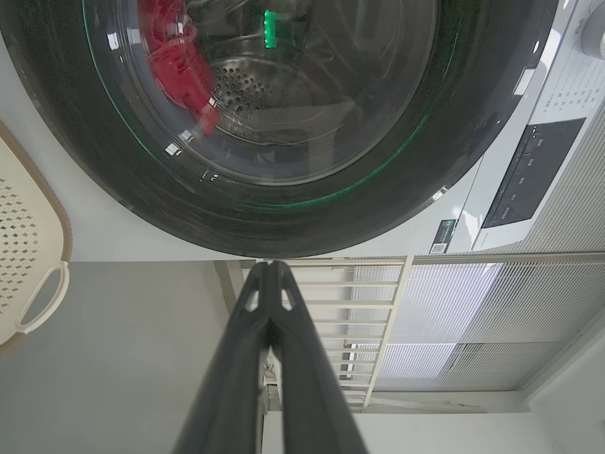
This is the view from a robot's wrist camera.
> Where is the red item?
The red item is inside the drum of the washing machine, behind its round door.
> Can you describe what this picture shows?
A sideways view of a white front-loading washing machine with a red item inside, a cream perforated basket nearby, a barred window and a dark gripper in front.
> Depth estimate for the dark control panel at (531, 173), please. No need to be exact.
43 cm
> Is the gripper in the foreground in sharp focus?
No, the gripper in the foreground looks blurry.
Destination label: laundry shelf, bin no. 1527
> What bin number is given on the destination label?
The label gives bin no. 1527.
